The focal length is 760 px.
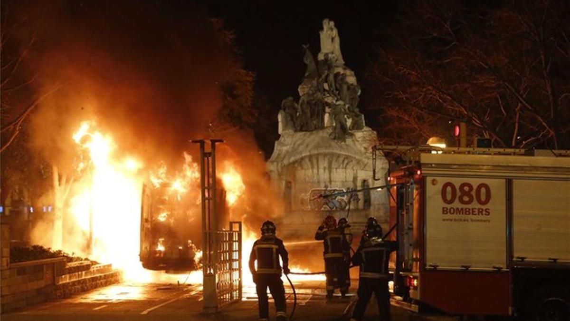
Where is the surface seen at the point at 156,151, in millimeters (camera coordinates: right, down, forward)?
(-3379, -236, 19828)

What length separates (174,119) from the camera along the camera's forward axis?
20.2 m

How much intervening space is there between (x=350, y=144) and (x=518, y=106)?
13.9m

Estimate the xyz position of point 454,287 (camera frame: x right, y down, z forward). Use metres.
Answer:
(2.34, 1.76, 10.44)

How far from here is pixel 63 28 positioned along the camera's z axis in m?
18.6

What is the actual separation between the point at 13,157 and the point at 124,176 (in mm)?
6055

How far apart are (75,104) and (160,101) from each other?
2.23 metres

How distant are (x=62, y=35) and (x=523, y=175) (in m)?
12.3

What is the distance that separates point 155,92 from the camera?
19844mm

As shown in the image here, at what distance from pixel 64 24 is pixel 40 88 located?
5.78 ft

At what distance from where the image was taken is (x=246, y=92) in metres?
33.7

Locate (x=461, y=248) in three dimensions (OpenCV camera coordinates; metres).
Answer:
(2.46, 1.22, 10.51)

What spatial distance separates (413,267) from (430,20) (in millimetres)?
11928

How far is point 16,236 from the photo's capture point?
4038 centimetres

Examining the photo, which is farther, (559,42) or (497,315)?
(559,42)

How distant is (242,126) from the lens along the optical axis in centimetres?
3431

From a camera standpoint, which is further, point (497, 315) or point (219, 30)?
point (219, 30)

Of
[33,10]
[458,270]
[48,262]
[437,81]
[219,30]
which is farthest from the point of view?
[219,30]

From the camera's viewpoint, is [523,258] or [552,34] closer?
[523,258]

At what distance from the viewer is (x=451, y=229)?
10.5 m

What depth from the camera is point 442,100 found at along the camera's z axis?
2223 cm

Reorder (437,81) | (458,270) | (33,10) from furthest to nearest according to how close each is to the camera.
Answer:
(437,81) > (33,10) > (458,270)

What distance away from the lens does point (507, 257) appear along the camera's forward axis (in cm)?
1051
